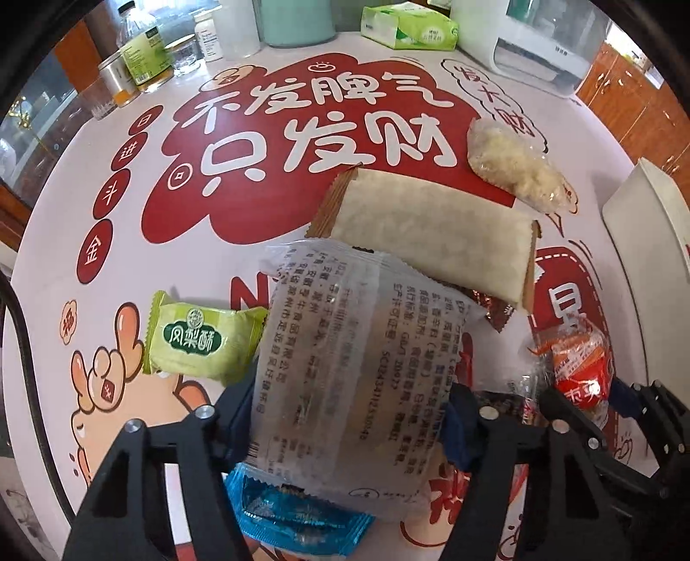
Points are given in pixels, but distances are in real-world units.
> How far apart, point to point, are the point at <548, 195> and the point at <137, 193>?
327 mm
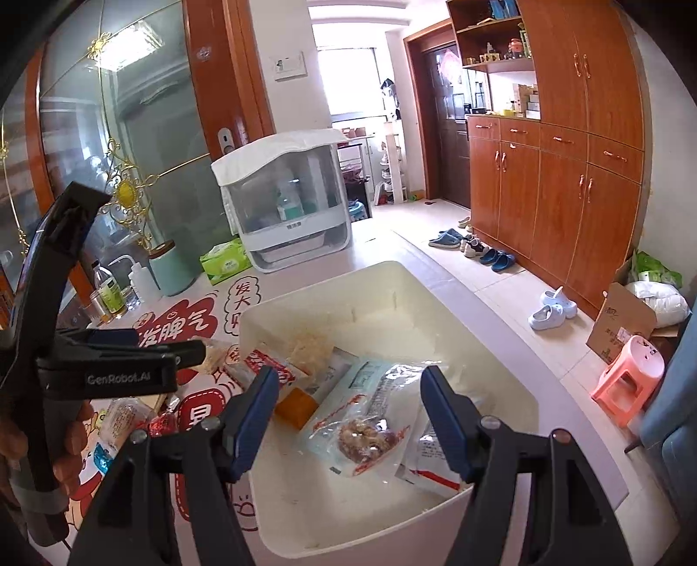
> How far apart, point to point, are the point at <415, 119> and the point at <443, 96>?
441 mm
